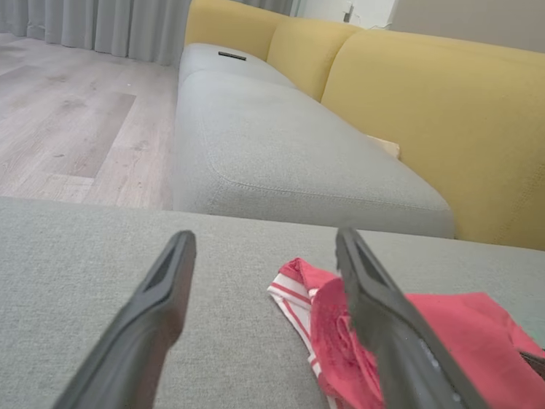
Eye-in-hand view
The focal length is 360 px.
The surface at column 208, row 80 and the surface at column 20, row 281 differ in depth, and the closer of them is the surface at column 20, row 281.
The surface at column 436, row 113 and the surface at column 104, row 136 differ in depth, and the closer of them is the surface at column 436, row 113.
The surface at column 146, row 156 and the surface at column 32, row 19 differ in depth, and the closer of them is the surface at column 146, row 156.
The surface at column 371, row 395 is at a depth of 18 centimetres.
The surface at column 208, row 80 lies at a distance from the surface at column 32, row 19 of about 282 centimetres.
